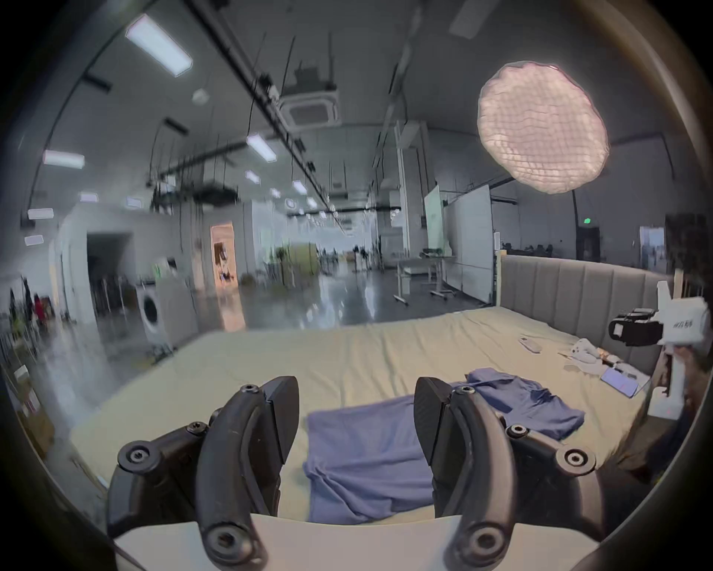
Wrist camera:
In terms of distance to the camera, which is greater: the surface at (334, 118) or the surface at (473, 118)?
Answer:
surface at (473, 118)
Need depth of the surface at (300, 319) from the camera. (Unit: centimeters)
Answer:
305
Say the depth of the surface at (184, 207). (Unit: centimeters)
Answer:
562
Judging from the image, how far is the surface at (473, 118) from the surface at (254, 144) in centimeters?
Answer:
637
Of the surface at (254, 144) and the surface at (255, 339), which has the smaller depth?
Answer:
surface at (255, 339)
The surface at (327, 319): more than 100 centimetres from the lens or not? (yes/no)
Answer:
Yes.
